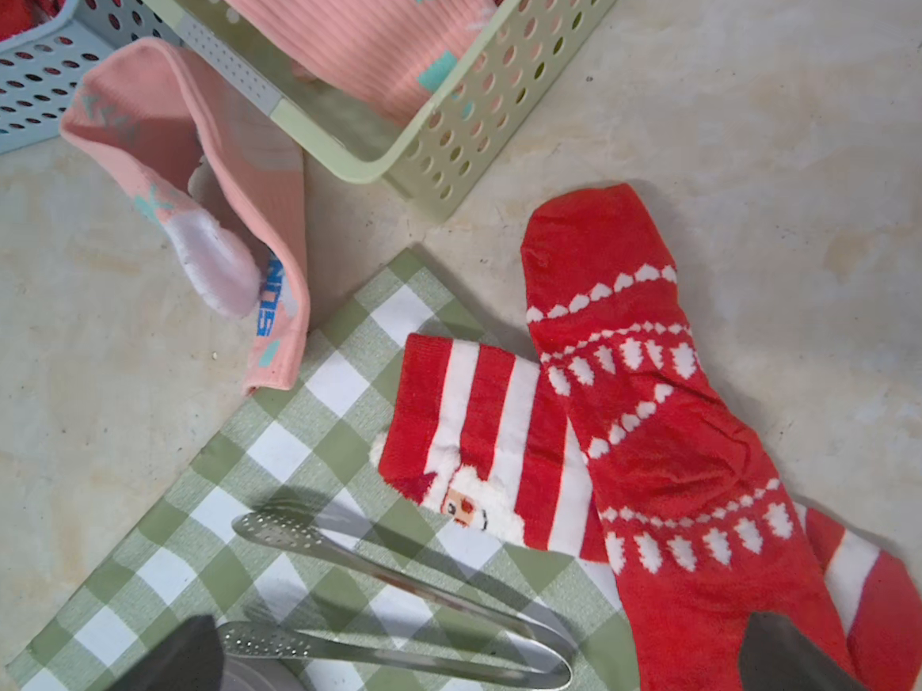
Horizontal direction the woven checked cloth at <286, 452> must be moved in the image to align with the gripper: right.
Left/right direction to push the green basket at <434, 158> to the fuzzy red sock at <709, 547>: right.
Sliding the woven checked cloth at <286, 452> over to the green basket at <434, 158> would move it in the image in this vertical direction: up.
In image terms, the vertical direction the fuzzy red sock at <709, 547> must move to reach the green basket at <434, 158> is up.
